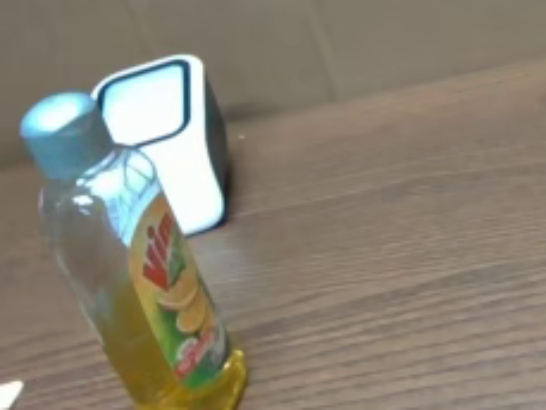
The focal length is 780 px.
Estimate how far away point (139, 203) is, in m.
0.318
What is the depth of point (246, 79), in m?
0.664
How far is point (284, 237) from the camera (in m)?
0.489
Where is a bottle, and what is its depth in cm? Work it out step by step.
Location: (113, 234)
Endpoints: (74, 292), (184, 239)
Size in the image = √((184 - 74)² + (292 - 239)²) = 122 px
Actual size ≈ 4.9 cm
Distance from the camera = focal length · actual size / size in the image = 780 · 4.9 / 122 = 31.3 cm
